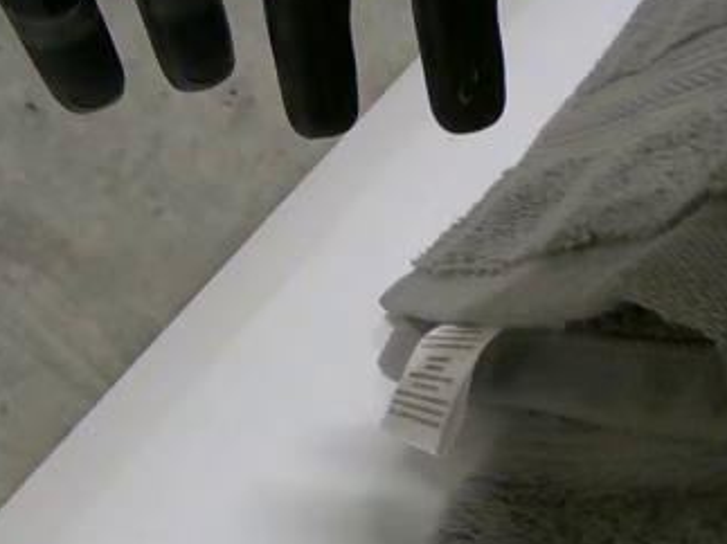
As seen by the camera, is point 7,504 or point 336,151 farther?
point 336,151

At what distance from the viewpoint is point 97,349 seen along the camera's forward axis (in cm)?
57.2

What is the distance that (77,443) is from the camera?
1.712 feet

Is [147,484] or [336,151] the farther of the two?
[336,151]

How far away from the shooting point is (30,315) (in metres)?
0.555

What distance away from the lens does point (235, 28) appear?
0.652 m

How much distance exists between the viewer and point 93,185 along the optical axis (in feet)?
1.922

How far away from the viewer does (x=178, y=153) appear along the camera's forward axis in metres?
0.619

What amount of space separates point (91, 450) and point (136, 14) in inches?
11.56

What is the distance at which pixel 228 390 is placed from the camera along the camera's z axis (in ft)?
1.354

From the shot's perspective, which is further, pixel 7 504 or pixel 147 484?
pixel 7 504

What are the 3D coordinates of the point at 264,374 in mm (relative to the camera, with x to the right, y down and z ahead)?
(-43, 46, 396)

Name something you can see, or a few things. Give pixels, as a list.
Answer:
- white label [440,383]

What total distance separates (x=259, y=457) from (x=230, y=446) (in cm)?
3.1

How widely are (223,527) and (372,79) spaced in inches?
18.59

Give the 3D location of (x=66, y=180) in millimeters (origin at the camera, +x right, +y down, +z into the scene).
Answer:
(-183, -56, 578)

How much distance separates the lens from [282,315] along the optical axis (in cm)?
44.1

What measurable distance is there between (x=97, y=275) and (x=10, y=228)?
0.187 feet
